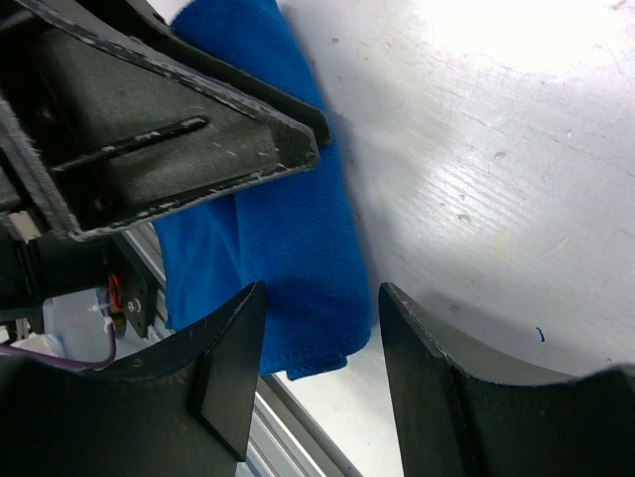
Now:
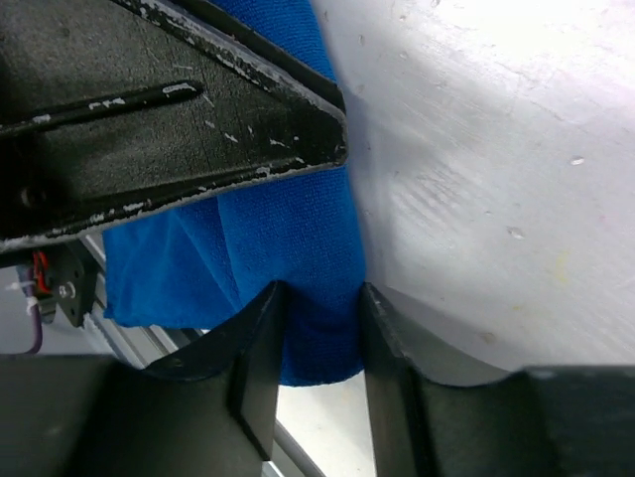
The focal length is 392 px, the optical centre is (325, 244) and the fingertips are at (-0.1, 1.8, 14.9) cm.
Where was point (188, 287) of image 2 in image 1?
[226, 291]
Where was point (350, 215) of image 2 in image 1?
[345, 209]
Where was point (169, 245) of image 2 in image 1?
[212, 258]
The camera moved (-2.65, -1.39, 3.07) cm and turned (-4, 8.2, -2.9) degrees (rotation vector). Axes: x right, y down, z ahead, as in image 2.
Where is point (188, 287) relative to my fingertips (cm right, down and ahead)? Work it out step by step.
In image 1: (226, 291)
Lens distortion: small
Without the rotation = (226, 291) rotated by (4, -8.2, 2.9) degrees = (163, 258)
Parallax in y = 258 - 287 = -29 px
Pixels from centre = 258 - 244 = 14 px
Depth = (focal length * move down - pixels from centre * move ahead) / parallax = (392 * (-1.39) - 14 * 3.07) / (-29) = (-544.88 - 42.98) / (-29) = -587.86 / (-29) = 20.3 cm
Right of the camera = (x - centre x) * depth / focal length = (188 - 325) * 20.3 / 392 = -7.1 cm
Down from the camera = (y - centre y) * depth / focal length = (287 - 244) * 20.3 / 392 = 2.2 cm
Offset = (right, down, depth) - fingertips = (-7.1, 2.2, 20.3) - (-0.1, 1.8, 14.9) = (-7.0, 0.4, 5.4) cm
Between the fingers? no
